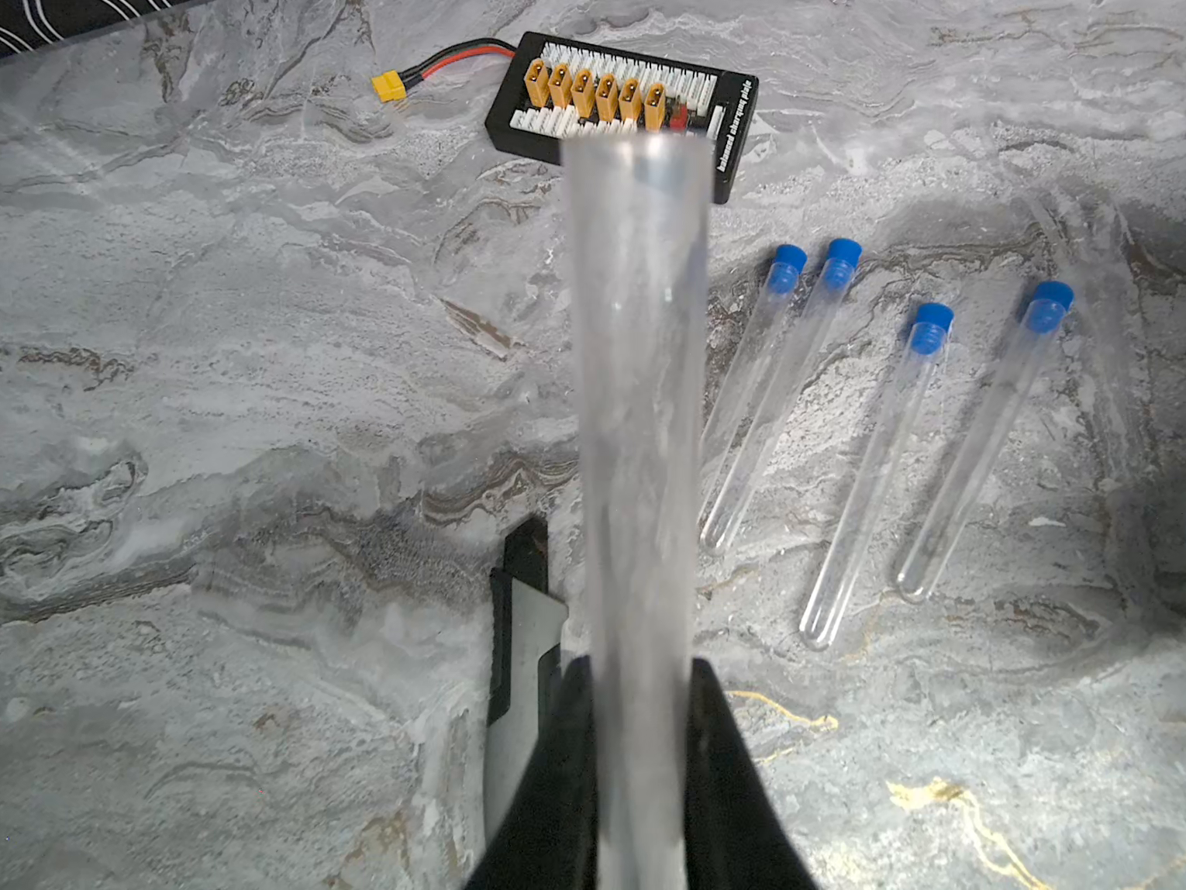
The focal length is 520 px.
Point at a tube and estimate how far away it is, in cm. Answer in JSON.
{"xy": [925, 562], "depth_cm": 22.9}
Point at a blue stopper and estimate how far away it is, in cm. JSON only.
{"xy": [935, 316], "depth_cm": 24.9}
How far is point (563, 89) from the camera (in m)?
0.289
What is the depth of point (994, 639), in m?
0.219
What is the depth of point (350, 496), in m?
0.256
